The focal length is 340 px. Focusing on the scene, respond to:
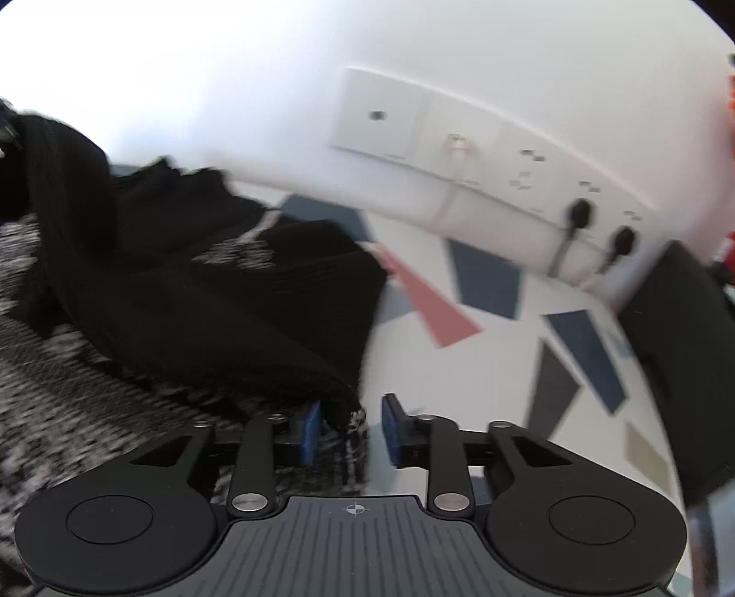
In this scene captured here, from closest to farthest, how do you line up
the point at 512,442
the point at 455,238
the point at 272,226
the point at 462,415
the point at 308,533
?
the point at 308,533 < the point at 512,442 < the point at 462,415 < the point at 272,226 < the point at 455,238

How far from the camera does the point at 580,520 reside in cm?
4.3

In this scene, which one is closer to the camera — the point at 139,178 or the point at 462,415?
the point at 462,415

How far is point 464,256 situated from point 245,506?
356mm

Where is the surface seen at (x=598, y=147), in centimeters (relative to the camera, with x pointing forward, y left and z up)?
(28.4, -28.6, 19.7)

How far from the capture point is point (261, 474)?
64 millimetres

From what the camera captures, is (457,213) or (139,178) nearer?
(139,178)

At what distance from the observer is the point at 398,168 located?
0.351m

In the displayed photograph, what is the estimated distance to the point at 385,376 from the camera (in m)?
0.220

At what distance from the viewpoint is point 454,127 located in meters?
0.311

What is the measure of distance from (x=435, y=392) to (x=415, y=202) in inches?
9.38

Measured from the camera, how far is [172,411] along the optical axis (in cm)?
15.9

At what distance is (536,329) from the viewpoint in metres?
0.299

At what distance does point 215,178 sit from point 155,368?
0.805 ft

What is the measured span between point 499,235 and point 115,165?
1.708 ft

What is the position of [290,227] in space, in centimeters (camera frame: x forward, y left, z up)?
(28.0, 5.1, 7.6)

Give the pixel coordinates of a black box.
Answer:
(680, 331)

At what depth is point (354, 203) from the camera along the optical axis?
0.384 meters
